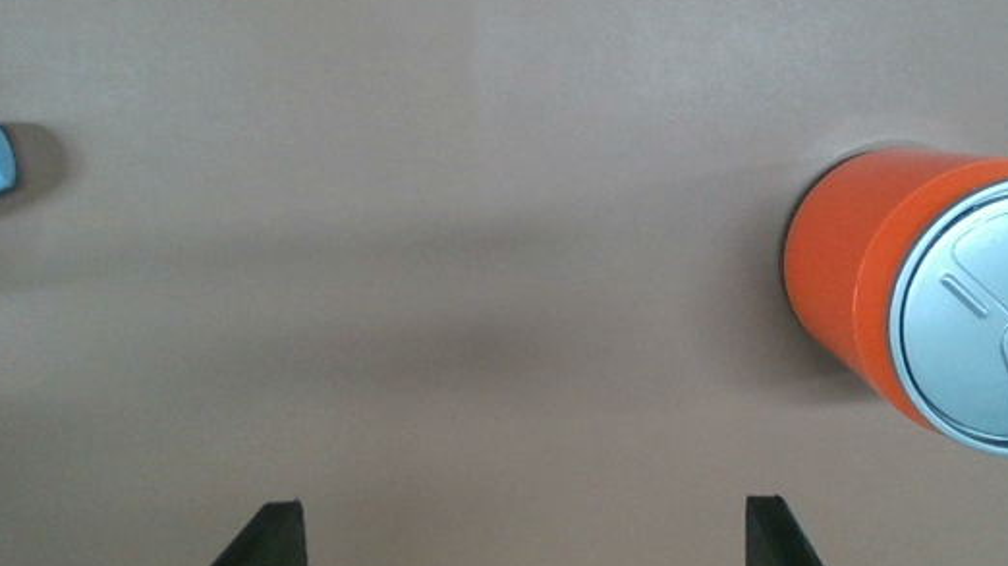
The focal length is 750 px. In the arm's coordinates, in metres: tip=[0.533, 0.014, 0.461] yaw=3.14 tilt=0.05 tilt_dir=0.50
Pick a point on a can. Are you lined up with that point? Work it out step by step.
Can: pixel (999, 292)
Where the gripper would land: (580, 230)
Error right in the picture ~ 0.242 m
Error up in the picture ~ -0.012 m
Picture right, in the arm's axes = (cos(yaw), sin(yaw)) = (cos(3.14), sin(3.14)) = (-1.000, 0.002)
Picture up, in the arm's axes = (-sin(yaw), cos(yaw)) = (-0.002, -1.000)
Move = error right * picture right + error up * picture up = 0.242 * (-1.000, 0.002) + (-0.012) * (-0.002, -1.000) = (-0.242, 0.012) m
New position = tip + move = (0.533, 0.014) + (-0.242, 0.012) = (0.291, 0.026) m
Distance to move = sqrt((-0.242)**2 + 0.012**2) = 0.242 m
Lined up (within 0.02 m)? 0.242 >= 0.02, so no
